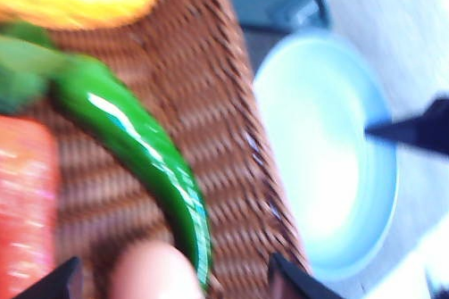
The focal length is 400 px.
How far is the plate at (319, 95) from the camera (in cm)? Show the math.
Physical span: about 23.4 cm
Opposite edges: (298, 34), (372, 257)
Apparent span = sqrt((372 - 298)^2 + (257 - 34)^2) = 235 px
Distance from the camera = focal length * physical span / apparent span = 400 * 23.4 / 235 = 39.8 cm
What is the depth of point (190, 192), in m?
0.23
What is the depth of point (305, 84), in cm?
40.4
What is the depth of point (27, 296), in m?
0.10
